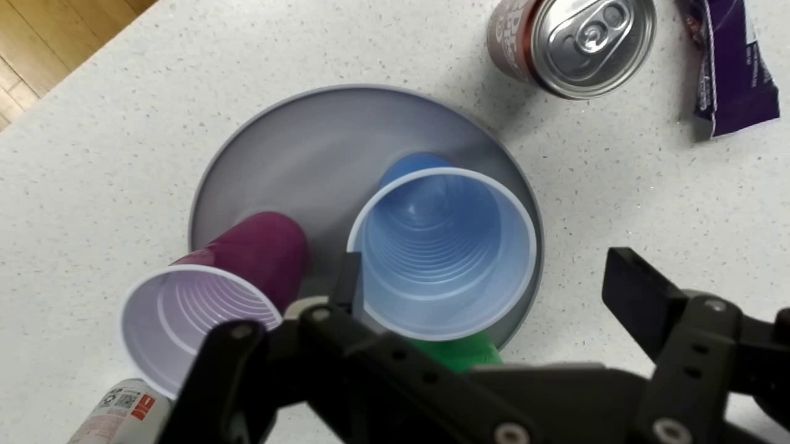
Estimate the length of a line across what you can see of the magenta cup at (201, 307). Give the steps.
Physical size: about 13.2 cm
Edge pixels: (130, 357), (304, 236)
Apparent size = sqrt((304 - 130)^2 + (357 - 236)^2) = 212 px
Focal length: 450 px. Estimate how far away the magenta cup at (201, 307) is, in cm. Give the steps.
Distance from the camera = focal length * physical size / apparent size = 450 * 13.2 / 212 = 28.0 cm
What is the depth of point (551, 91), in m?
0.208
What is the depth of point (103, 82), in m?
0.305
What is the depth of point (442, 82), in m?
0.305
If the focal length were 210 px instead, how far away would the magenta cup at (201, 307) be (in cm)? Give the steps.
Distance from the camera = focal length * physical size / apparent size = 210 * 13.2 / 212 = 13.1 cm
